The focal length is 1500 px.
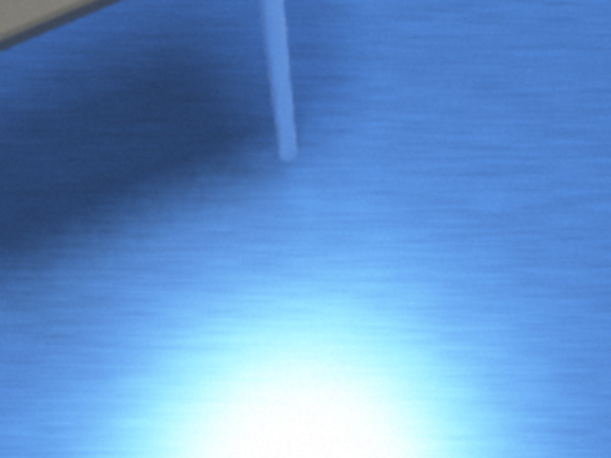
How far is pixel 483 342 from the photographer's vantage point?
0.568 meters

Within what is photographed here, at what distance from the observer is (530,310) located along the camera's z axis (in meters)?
0.570

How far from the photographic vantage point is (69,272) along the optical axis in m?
0.577

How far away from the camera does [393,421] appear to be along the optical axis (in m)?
0.562

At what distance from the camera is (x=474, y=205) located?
580mm
